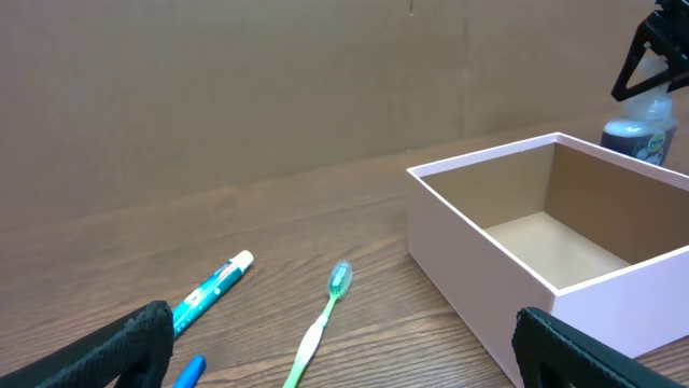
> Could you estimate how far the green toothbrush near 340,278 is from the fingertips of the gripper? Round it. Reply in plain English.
The distance separating the green toothbrush near 340,278 from the fingertips is 25 centimeters.
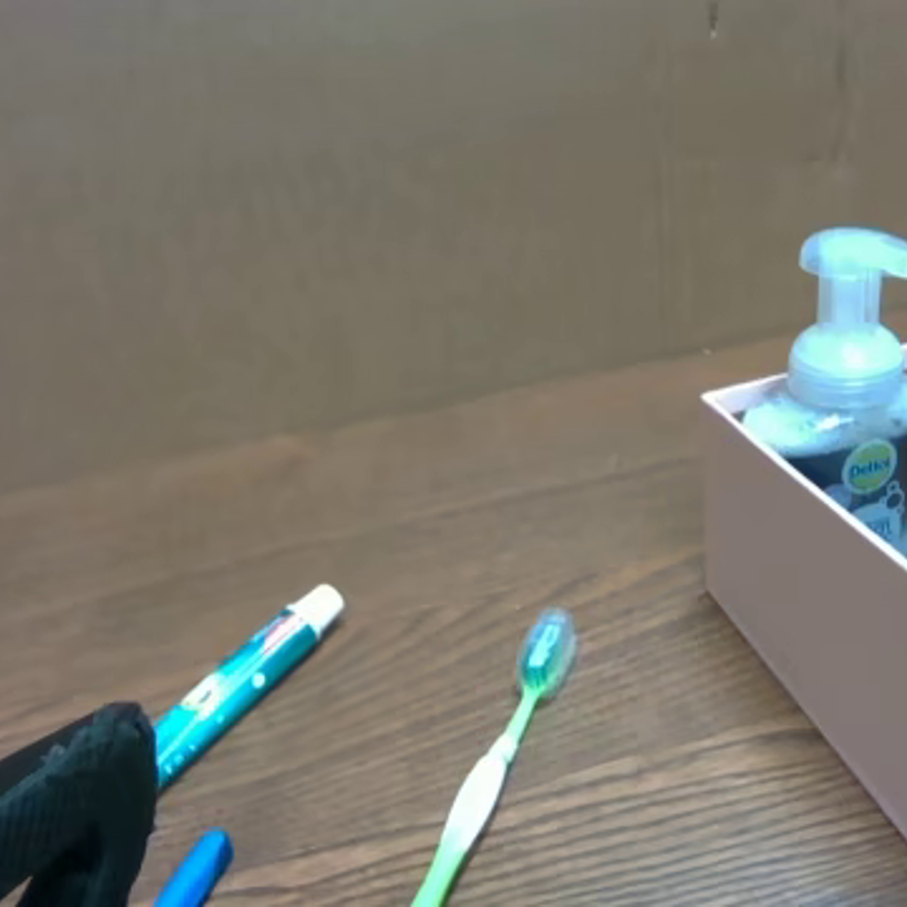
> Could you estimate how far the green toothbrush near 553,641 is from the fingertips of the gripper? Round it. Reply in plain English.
The distance separating the green toothbrush near 553,641 from the fingertips is 25 centimeters.
